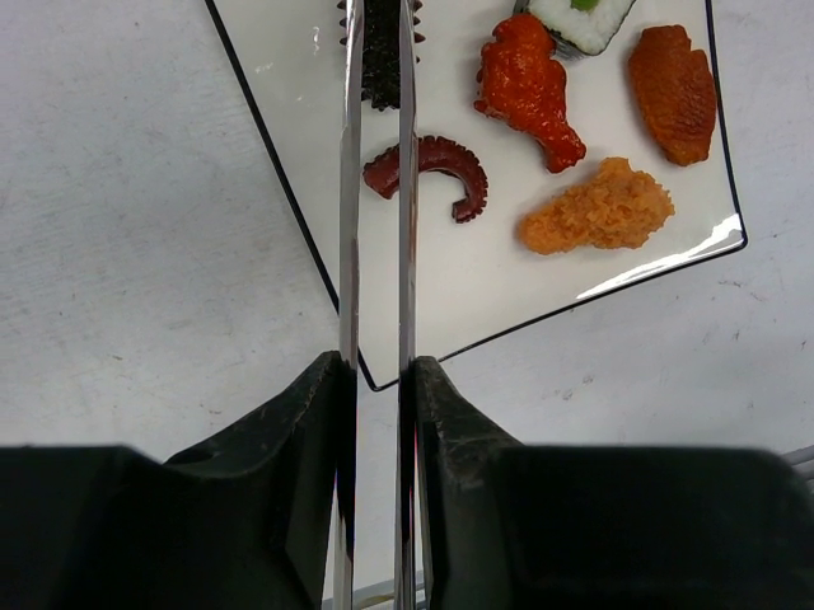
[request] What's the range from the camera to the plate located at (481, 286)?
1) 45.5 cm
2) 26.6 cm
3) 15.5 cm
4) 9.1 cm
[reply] 2
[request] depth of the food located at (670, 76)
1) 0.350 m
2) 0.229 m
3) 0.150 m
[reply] 2
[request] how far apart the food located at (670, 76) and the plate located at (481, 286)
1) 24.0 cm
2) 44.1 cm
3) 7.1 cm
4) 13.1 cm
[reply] 4
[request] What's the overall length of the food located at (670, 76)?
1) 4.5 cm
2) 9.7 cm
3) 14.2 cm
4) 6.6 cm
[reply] 4
